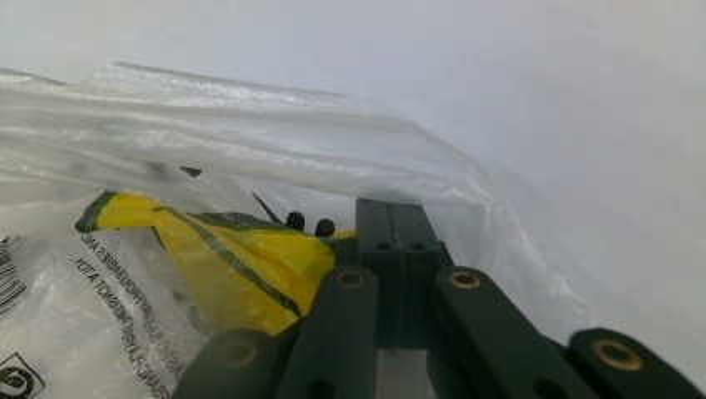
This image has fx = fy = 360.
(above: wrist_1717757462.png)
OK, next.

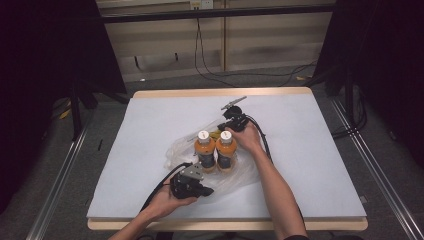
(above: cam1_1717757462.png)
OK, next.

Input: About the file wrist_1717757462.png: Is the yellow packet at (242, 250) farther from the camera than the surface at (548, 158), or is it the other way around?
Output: The surface at (548, 158).
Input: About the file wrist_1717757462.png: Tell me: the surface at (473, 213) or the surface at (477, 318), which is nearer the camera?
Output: The surface at (477, 318).
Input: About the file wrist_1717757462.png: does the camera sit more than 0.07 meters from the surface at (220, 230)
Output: Yep.
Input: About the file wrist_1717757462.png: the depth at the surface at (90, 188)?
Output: Roughly 0.133 meters.
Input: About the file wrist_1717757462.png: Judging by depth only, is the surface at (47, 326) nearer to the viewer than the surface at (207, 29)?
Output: Yep.
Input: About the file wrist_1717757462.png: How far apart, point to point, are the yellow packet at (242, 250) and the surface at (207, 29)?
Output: Roughly 0.140 meters.
